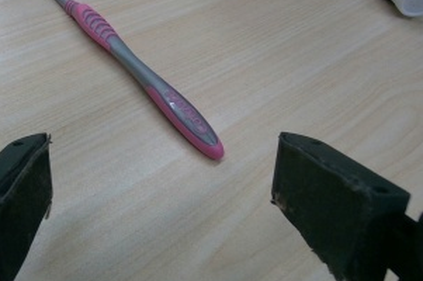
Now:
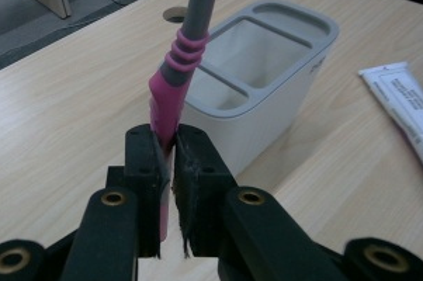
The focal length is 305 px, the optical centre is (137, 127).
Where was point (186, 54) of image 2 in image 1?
moved
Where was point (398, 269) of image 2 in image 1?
on the gripper
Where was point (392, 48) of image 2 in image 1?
out of view
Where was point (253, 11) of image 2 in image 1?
out of view
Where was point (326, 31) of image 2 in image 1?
out of view
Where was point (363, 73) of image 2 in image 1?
out of view
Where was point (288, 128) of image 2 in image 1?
out of view
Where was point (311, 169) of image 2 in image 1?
out of view
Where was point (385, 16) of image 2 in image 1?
out of view
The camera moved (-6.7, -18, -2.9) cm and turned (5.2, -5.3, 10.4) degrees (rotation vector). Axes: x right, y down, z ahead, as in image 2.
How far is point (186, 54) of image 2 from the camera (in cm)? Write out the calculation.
Same point in image 1: it moved, so can't triangulate
Depth by eye ≈ 8.1 cm
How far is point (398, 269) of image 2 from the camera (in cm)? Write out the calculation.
Same point in image 1: it moves with the camera, so can't triangulate
Depth by eye ≈ 5.3 cm
